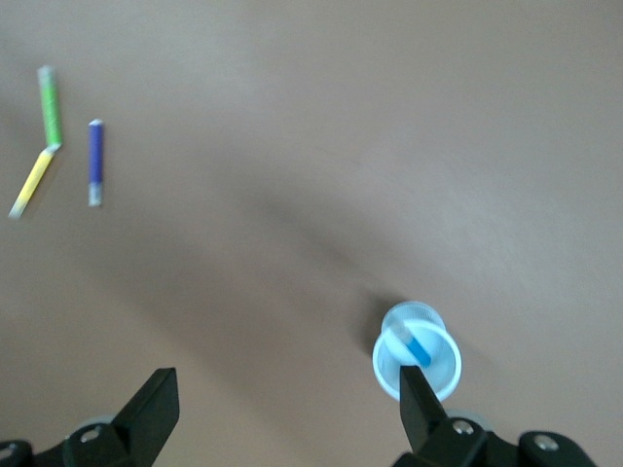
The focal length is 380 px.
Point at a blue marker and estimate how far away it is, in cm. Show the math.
Location: (95, 126)
Opposite edges: (95, 120), (95, 205)
Apparent size = 205 - 120 = 85 px
Physical size: about 13.4 cm
Distance from the camera = focal length * physical size / apparent size = 380 * 13.4 / 85 = 59.9 cm
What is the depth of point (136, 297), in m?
0.587
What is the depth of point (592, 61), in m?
0.425
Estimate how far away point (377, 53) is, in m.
0.483
